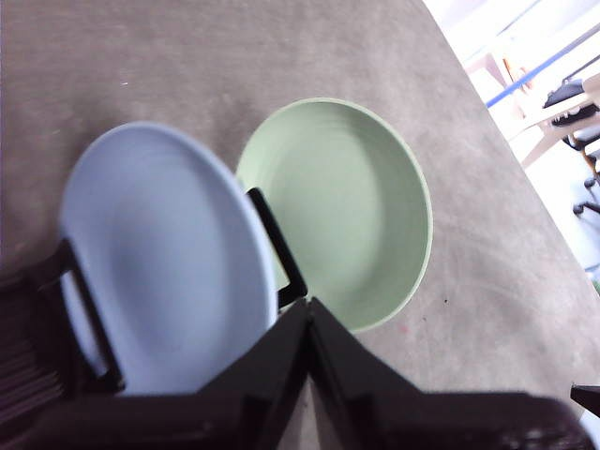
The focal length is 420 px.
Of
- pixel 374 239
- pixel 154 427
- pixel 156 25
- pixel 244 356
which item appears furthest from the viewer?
pixel 156 25

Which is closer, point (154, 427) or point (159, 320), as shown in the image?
point (154, 427)

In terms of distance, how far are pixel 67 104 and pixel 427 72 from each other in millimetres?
604

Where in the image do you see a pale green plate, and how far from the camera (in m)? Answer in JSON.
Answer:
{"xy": [347, 211], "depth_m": 0.373}

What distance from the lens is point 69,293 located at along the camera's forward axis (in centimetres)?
33.0

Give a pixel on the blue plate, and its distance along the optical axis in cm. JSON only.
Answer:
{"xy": [160, 254], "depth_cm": 30.1}

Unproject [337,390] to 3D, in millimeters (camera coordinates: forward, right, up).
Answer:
(79, 6, -31)

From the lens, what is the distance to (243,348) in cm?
26.2

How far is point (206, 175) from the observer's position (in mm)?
260

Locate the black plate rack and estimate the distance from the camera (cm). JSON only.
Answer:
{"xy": [279, 243], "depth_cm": 38.1}

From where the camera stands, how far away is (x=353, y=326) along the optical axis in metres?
0.357

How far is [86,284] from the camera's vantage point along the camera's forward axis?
29.2cm

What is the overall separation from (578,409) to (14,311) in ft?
2.351

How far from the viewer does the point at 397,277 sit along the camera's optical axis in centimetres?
34.0

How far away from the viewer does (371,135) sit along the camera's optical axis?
0.339 meters

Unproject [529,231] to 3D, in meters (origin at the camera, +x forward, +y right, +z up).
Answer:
(0.744, 0.386, -0.010)

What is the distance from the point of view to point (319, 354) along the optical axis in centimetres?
9.7

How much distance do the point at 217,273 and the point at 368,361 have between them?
0.199 m

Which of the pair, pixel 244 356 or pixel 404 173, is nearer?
pixel 244 356

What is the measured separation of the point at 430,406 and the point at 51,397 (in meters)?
0.335
